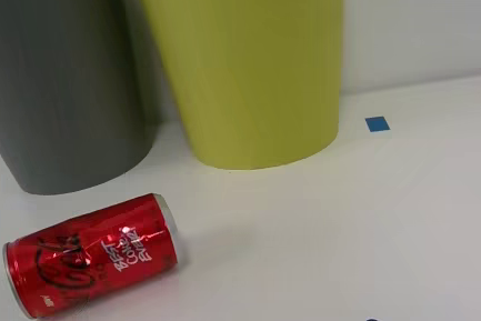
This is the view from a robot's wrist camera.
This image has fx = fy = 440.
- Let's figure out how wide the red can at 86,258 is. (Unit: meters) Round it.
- Around 0.05 m, I'd say.
